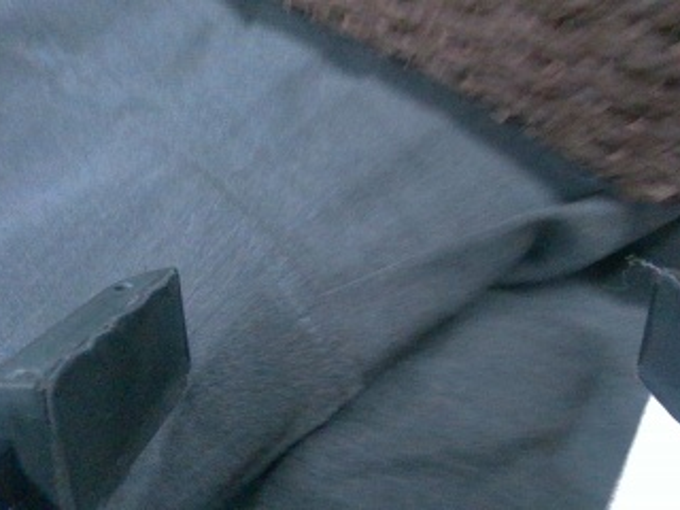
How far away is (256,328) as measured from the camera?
0.136 metres

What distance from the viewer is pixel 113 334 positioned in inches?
2.64

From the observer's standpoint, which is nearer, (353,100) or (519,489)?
(519,489)

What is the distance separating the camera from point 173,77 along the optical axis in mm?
204

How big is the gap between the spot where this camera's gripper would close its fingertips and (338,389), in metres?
0.031

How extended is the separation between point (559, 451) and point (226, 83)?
17.8 centimetres

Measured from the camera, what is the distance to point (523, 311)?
0.121m

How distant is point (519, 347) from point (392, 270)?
0.040m

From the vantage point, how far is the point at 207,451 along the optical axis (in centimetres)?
11.0

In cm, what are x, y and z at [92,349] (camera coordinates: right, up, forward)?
(-3.2, -1.2, 6.3)

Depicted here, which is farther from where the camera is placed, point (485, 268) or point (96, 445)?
point (485, 268)

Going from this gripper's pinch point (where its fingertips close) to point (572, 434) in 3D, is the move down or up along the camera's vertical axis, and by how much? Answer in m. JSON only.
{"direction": "down", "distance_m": 0.033}

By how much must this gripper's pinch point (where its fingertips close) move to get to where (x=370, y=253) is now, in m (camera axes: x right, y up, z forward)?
(-0.007, 0.007, 0.033)

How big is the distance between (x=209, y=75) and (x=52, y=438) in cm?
17.6

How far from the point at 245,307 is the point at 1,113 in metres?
0.165

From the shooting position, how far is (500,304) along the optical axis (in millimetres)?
124

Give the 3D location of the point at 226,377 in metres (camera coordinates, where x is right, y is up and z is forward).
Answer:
(-0.030, -0.032, 0.124)

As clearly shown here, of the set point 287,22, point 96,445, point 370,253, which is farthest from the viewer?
point 287,22

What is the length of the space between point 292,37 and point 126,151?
0.084 meters

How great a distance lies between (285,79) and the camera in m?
0.190

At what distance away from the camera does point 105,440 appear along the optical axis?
0.065 meters

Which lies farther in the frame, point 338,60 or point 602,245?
point 338,60

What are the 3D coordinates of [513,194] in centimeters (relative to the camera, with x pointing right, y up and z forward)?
(5.6, 2.0, 14.5)

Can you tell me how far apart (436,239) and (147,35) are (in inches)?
6.79

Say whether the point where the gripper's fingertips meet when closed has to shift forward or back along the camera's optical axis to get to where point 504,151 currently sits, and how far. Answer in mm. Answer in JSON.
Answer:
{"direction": "forward", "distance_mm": 41}

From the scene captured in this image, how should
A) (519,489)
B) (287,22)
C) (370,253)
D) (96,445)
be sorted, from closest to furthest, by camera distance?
(96,445) → (519,489) → (370,253) → (287,22)

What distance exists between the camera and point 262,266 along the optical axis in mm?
146
